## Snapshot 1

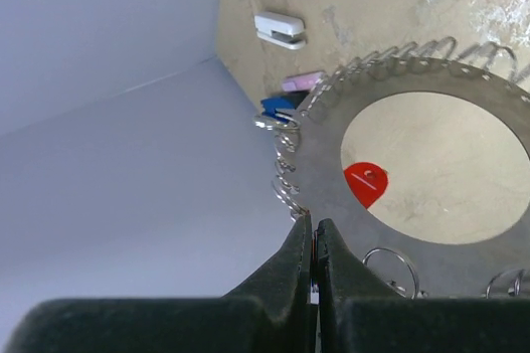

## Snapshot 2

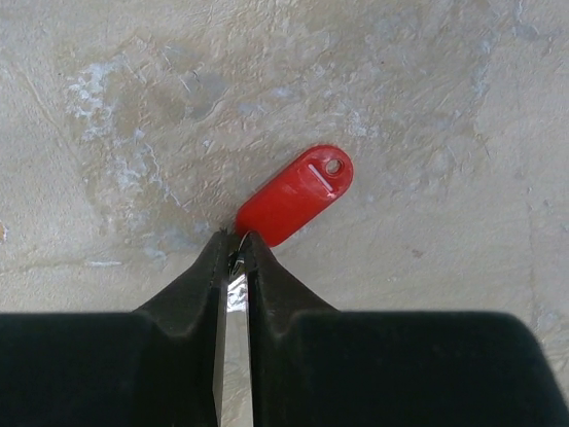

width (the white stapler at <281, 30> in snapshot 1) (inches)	1.8
